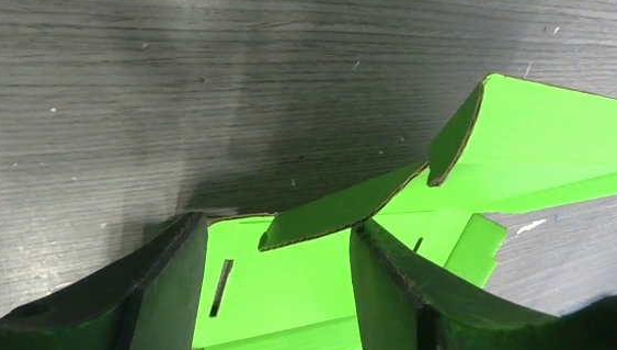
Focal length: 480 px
checking depth order, point 396,253 or point 540,146 nearer the camera?
Answer:
Point 396,253.
checking depth order, point 124,125 or point 172,238 nearer the camera?
Answer:
Point 172,238.
checking depth order, point 364,336 or point 114,307 nearer the camera?
Answer:
Point 114,307.
Tell me how far into the scene point 143,347 sits, measured from the camera.
Answer:
Approximately 8.3 cm.
In the actual world, point 540,146 is how far from point 396,253?
Answer:
Approximately 5.6 cm.
